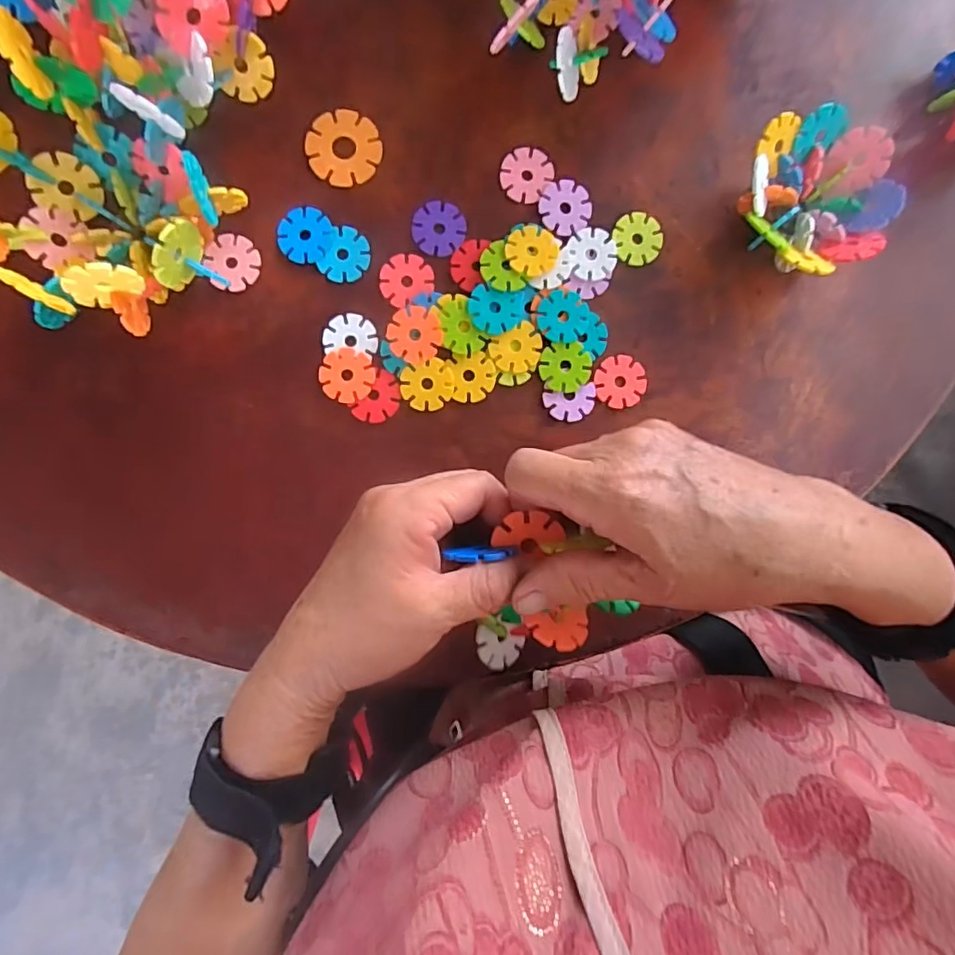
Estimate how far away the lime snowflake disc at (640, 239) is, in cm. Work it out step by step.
Endpoints: (637, 211), (637, 267)
Real span ≈ 3.4 cm
Span in pixels = 267 − 211 = 56 px
Focal length ≈ 550 px
Depth = focal length × real span / span in pixels = 550 × 3.4 / 56 = 33.4 cm
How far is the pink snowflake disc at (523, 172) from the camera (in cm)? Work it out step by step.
Endpoints: (527, 146), (527, 205)
Real span ≈ 3.5 cm
Span in pixels = 205 − 146 = 59 px
Depth = focal length × real span / span in pixels = 550 × 3.5 / 59 = 32.6 cm
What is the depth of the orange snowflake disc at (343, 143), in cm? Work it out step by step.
Endpoints: (303, 148), (383, 148)
Real span ≈ 4.7 cm
Span in pixels = 383 − 303 = 80 px
Depth = focal length × real span / span in pixels = 550 × 4.7 / 80 = 32.3 cm
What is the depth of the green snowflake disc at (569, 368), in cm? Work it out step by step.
Endpoints: (537, 367), (592, 367)
Real span ≈ 3.3 cm
Span in pixels = 592 − 537 = 55 px
Depth = focal length × real span / span in pixels = 550 × 3.3 / 55 = 33.0 cm
